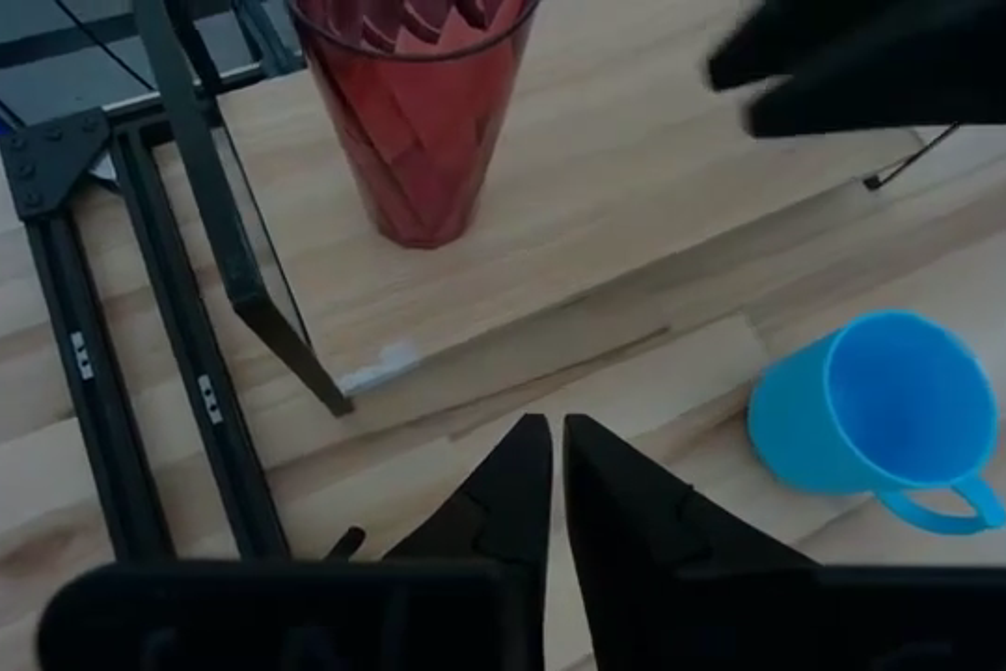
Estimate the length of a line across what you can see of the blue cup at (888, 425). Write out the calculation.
True span ≈ 9.0 cm
Edge pixels: (867, 491), (923, 319)
Span in pixels = √((923 - 867)² + (491 - 319)²) = 181 px
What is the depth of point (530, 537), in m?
0.064
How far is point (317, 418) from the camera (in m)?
0.348
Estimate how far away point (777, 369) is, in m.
0.343
